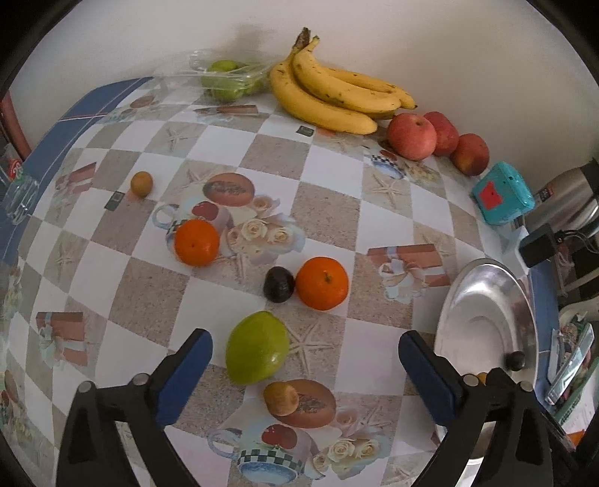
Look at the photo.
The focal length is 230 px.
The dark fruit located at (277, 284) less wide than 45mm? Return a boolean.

true

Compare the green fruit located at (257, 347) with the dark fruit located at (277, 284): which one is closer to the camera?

the green fruit

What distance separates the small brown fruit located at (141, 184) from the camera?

174mm

